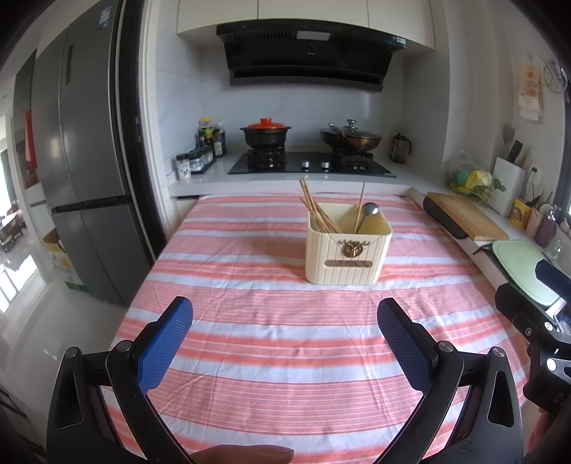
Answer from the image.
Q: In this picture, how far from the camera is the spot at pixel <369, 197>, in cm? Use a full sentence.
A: Seen from the camera, the spot at pixel <369, 197> lies at a depth of 80.2 centimetres.
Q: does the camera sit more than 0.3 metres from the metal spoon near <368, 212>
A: Yes.
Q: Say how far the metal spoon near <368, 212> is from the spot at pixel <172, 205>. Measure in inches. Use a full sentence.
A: Taking depth into account, the metal spoon near <368, 212> and the spot at pixel <172, 205> are 30.1 inches apart.
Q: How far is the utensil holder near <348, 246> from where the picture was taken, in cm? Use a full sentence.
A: Measured from the camera, the utensil holder near <348, 246> is 38.0 centimetres away.
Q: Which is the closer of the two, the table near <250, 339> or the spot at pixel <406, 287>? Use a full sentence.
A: Between the spot at pixel <406, 287> and the table near <250, 339>, the nearer to the camera turns out to be the table near <250, 339>.
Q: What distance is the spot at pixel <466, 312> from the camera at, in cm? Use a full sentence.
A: The spot at pixel <466, 312> lies at roughly 33.1 centimetres from the camera.
